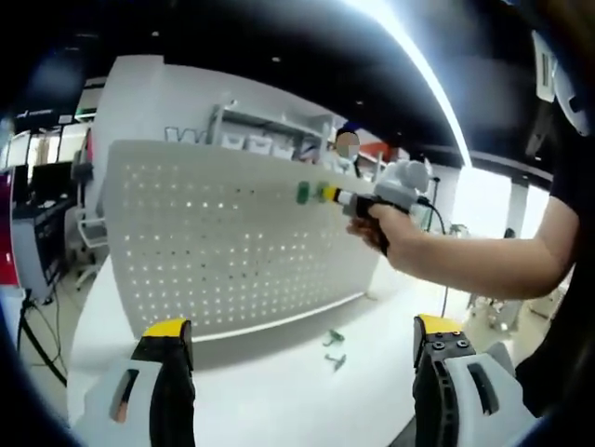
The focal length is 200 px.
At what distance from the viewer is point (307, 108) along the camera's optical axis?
2.994 m

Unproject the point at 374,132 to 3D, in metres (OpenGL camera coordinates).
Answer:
(1.678, 2.164, -3.917)

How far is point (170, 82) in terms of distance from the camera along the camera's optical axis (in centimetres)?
164.5

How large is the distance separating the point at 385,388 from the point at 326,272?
321 millimetres

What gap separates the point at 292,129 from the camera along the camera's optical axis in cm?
257.1

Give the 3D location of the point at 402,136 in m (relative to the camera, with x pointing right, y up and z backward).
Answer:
(2.355, 2.117, -3.801)

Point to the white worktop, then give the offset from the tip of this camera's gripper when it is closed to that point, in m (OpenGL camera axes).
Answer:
(280, 390), offset (-0.033, -0.236, -0.136)

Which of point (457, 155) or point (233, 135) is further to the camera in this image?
point (457, 155)

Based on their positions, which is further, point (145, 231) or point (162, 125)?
point (162, 125)

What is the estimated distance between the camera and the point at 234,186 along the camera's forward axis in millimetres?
296

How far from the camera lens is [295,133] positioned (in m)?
2.734

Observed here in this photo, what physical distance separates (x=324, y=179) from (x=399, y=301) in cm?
53.0

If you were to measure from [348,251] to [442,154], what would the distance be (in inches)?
214.51

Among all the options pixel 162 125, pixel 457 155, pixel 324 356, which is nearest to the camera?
pixel 324 356

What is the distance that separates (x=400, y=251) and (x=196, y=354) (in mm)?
402

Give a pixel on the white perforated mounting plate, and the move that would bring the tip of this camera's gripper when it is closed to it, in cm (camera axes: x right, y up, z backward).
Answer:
(223,233), offset (-12.4, 4.2, -18.3)

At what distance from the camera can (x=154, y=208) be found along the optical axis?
23.0 cm

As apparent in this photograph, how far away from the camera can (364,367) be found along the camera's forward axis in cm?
33.2

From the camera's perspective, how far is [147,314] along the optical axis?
251 millimetres
